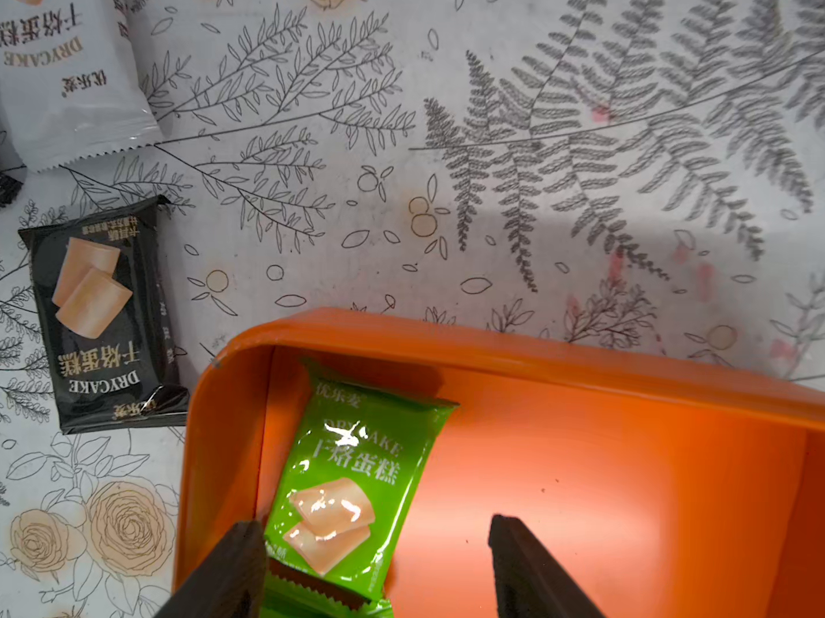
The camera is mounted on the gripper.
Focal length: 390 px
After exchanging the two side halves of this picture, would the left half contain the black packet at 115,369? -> No.
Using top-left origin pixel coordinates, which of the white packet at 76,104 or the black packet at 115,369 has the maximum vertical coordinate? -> The black packet.
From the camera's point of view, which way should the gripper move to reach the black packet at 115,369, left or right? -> Left.
